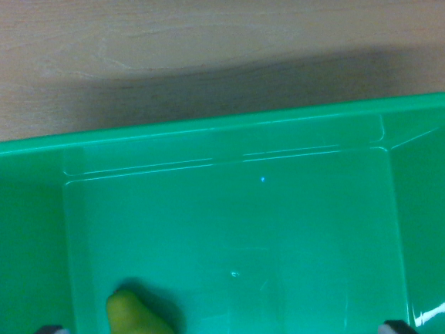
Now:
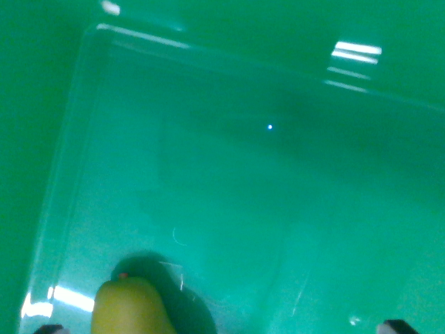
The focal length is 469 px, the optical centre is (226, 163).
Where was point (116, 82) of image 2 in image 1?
[84, 203]
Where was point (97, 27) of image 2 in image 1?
[67, 183]
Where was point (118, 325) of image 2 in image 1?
[117, 310]
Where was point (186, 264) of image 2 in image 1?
[145, 275]
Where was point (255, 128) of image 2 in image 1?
[154, 200]
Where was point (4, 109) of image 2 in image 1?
[39, 234]
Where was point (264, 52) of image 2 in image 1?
[143, 166]
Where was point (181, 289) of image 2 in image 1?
[147, 288]
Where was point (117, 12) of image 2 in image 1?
[77, 175]
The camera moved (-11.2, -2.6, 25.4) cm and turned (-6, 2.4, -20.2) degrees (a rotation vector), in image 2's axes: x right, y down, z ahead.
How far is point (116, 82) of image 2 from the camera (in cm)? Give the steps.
Same point in image 1: (84, 203)
Lens distortion: small
Corrected for the turn = (84, 203) rotated by (6, -2.4, 20.2) degrees = (66, 99)
Disparity in x = 66 − 116 = -50 px
Pixels from centre = 66 − 226 = -160 px
Depth = (focal length × move right − pixels from centre × move ahead) ÷ disparity = (469 × (-11.2) − (-160) × 25.4) ÷ (-50) = (-5252.8 − (-4064)) ÷ (-50) = -1188.8 ÷ (-50) = 23.8 cm
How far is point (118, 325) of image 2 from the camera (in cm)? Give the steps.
Same point in image 1: (117, 310)
Lens distortion: small
Corrected for the turn = (117, 310) rotated by (6, -2.4, 20.2) degrees = (64, 211)
Disparity in y = 211 − 325 = -114 px
Pixels from centre = 211 − 163 = 48 px
Depth = (focal length × move down − pixels from centre × move ahead) ÷ disparity = (469 × (-2.6) − 48 × 25.4) ÷ (-114) = (-1219.4 − 1219.2) ÷ (-114) = -2438.6 ÷ (-114) = 21.4 cm
